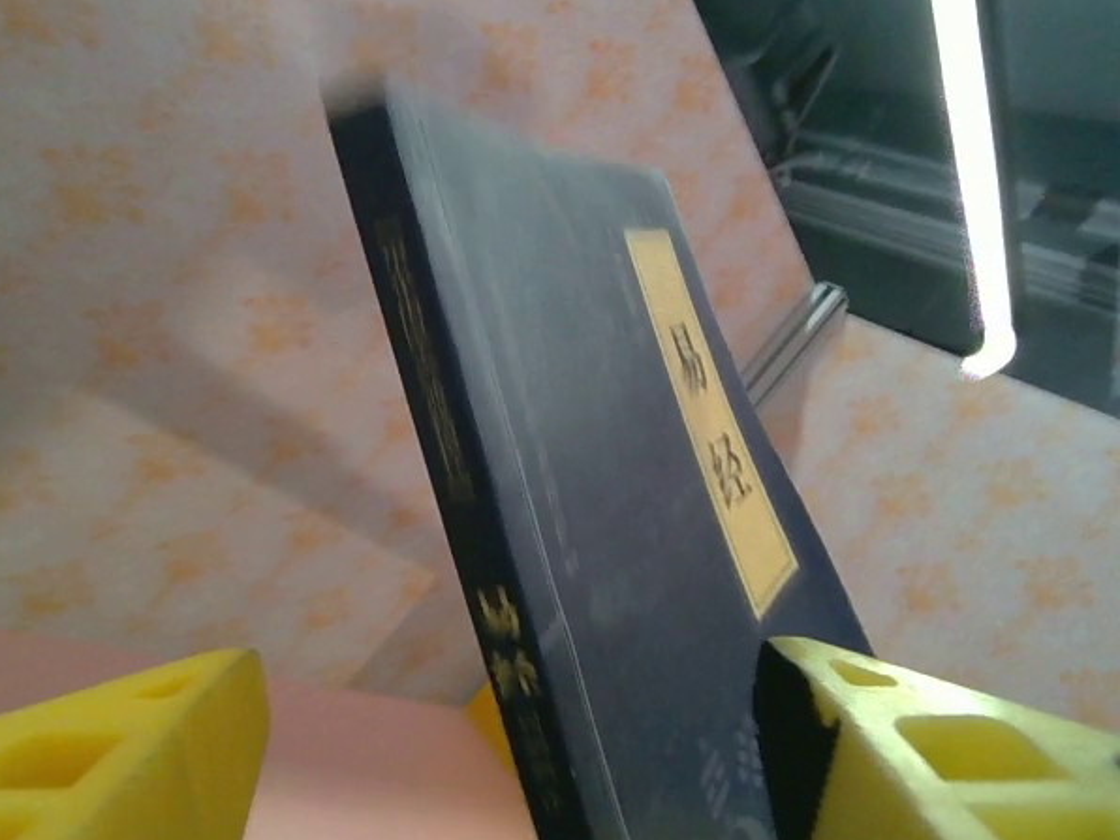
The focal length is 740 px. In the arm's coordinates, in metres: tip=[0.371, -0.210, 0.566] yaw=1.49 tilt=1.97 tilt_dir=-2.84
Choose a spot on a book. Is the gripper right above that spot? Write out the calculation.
Book: at (634, 540)
Spot straight below the gripper: (518, 679)
Gap right in the image ~ 0.004 m
Gap up in the image ~ 0.025 m
Image right, in the arm's axes = (cos(yaw), sin(yaw)) = (cos(1.49), sin(1.49)) = (0.081, 0.997)
Image up, in the arm's axes = (-sin(yaw), cos(yaw)) = (-0.997, 0.081)
Move = gap right * image right + gap up * image up = 0.004 * (0.081, 0.997) + 0.025 * (-0.997, 0.081) = (-0.025, 0.006) m
Goal = tip + move = (0.371, -0.210) + (-0.025, 0.006) = (0.346, -0.204) m
Length of the move = sqrt((-0.025)**2 + 0.006**2) = 0.026 m
Lined up (within 0.02 m)? 0.026 >= 0.02, so no
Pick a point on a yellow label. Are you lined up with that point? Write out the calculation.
Yellow label: at (758, 545)
Spot straight below the gripper: (518, 679)
Gap right in the image ~ 0.035 m
Gap up in the image ~ 0.077 m
Image right, in the arm's axes = (cos(yaw), sin(yaw)) = (cos(1.49), sin(1.49)) = (0.081, 0.997)
Image up, in the arm's axes = (-sin(yaw), cos(yaw)) = (-0.997, 0.081)
Move = gap right * image right + gap up * image up = 0.035 * (0.081, 0.997) + 0.077 * (-0.997, 0.081) = (-0.074, 0.041) m
Goal = tip + move = (0.371, -0.210) + (-0.074, 0.041) = (0.297, -0.169) m
Length of the move = sqrt((-0.074)**2 + 0.041**2) = 0.085 m
Lined up (within 0.02 m)? 0.085 >= 0.02, so no
